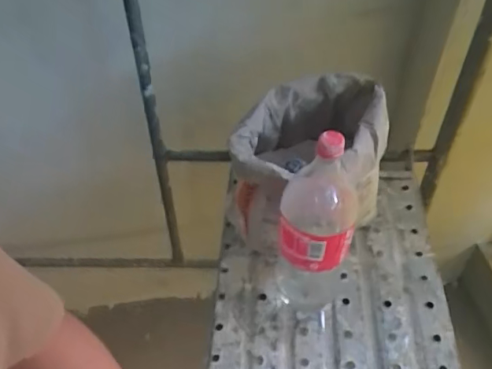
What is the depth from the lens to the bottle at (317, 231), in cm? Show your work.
Opposite edges: (324, 132), (311, 310)
True size across the view ~ 25.7 cm
Size in pixels = sqrt((324 - 311)**2 + (310 - 132)**2) = 178 px
Focal length ~ 510 px
Depth = focal length * true size / size in pixels = 510 * 25.7 / 178 = 73.6 cm
